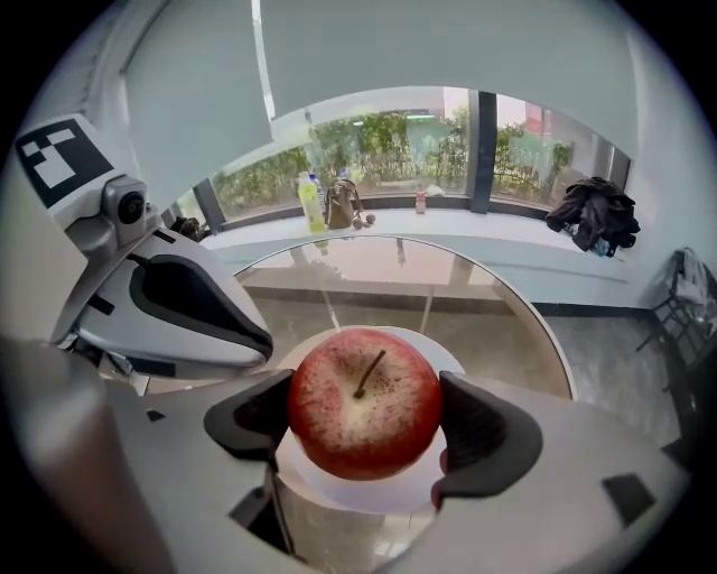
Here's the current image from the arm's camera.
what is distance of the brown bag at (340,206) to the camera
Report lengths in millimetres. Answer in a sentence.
Relative to the camera, the brown bag at (340,206) sits at a depth of 605 mm.
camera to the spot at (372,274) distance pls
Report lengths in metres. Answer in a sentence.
The spot at (372,274) lies at roughly 0.376 m from the camera.
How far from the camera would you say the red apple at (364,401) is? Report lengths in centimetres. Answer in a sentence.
From the viewpoint of this photo, the red apple at (364,401) is 7.3 cm away.
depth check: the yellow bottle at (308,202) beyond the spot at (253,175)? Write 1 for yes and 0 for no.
0
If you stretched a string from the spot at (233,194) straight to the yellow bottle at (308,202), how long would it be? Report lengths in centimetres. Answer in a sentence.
The real-world distance between the spot at (233,194) and the yellow bottle at (308,202) is approximately 91.0 cm.
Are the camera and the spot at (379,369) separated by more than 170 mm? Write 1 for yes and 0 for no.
0
